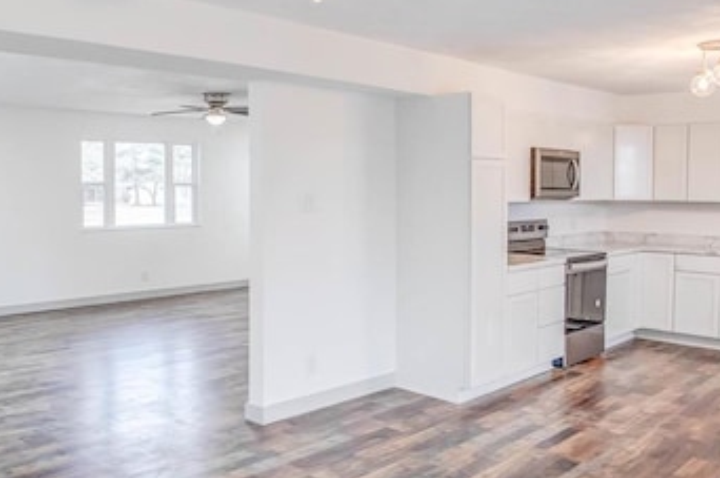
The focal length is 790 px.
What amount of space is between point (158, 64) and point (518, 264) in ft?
10.7

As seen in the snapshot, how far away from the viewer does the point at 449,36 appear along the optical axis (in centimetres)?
510

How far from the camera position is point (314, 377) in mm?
5273

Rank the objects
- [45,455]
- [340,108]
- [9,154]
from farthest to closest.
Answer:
[9,154], [340,108], [45,455]

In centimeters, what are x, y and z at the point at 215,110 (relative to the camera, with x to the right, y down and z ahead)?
(-153, -134, 836)

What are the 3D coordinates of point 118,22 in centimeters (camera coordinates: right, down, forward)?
(-112, -101, 368)

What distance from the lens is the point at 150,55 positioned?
153 inches

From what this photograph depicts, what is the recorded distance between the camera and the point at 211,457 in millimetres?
4173

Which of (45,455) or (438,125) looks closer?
(45,455)

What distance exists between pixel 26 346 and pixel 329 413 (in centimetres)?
346

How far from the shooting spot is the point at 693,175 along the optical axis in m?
7.89

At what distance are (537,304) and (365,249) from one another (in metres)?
1.53

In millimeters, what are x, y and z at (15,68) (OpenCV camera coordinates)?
(-2756, -1374, 6190)

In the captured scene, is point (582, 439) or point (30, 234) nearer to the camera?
point (582, 439)

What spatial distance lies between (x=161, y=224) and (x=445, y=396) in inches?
238

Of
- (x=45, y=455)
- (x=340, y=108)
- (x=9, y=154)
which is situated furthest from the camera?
(x=9, y=154)

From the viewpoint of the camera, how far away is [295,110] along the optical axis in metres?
5.10

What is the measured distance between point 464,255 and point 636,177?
3234mm

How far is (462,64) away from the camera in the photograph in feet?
19.7

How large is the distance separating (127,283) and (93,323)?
170 cm

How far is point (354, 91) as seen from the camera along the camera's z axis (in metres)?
5.37

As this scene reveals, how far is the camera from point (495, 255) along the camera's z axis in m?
5.77

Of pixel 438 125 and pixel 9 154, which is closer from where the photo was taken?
pixel 438 125
